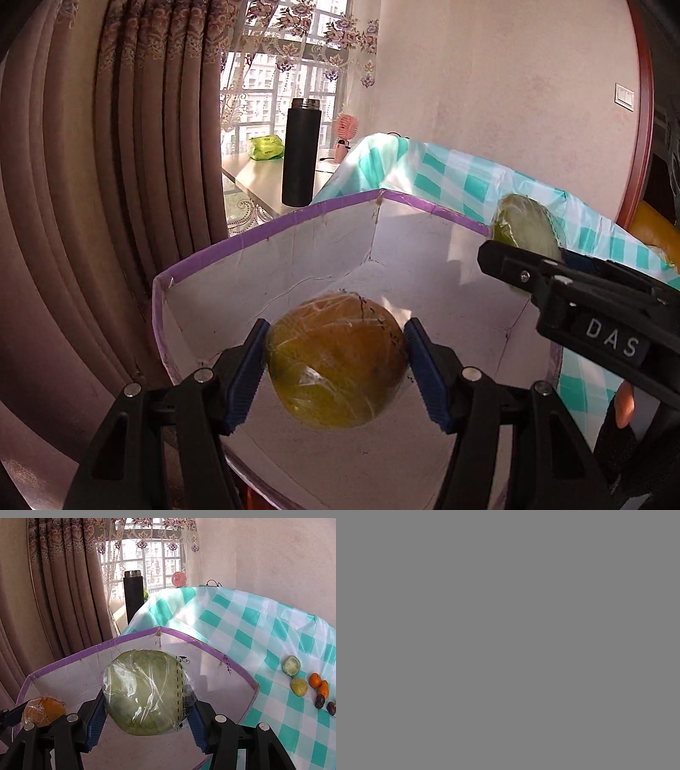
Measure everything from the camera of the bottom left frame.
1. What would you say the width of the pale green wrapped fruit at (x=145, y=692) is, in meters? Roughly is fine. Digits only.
0.06
